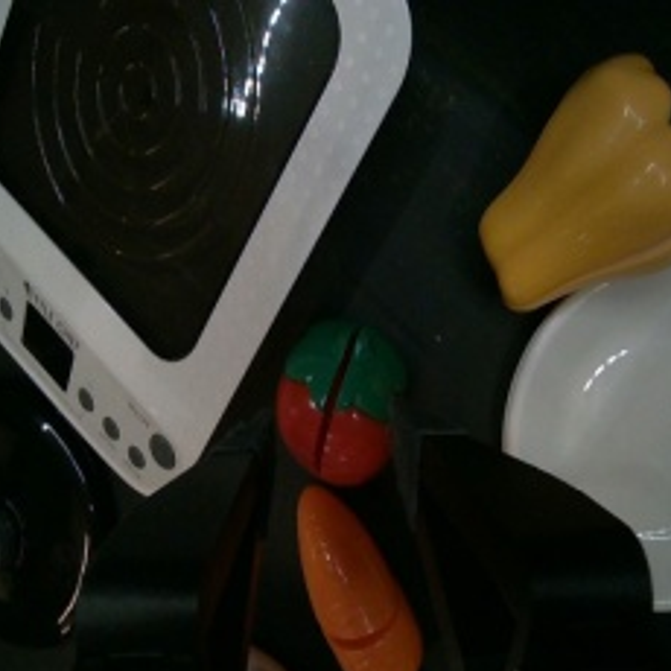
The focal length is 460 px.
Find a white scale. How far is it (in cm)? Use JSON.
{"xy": [170, 176], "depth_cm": 17.7}
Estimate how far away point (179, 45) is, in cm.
17.0
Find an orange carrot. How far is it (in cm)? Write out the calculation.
Pixel: (351, 599)
Opposite edges: (315, 612), (389, 575)
Size in pixels = √((389 - 315)² + (612 - 575)²) = 83 px
Actual size ≈ 3.1 cm
Distance from the camera = focal length × actual size / size in pixels = 460 × 3.1 / 83 = 17.2 cm
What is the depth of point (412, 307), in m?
0.196
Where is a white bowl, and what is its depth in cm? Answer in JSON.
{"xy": [622, 395], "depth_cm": 17.8}
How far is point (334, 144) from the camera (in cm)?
15.9
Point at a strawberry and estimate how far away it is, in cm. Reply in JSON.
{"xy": [339, 404], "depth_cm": 16.6}
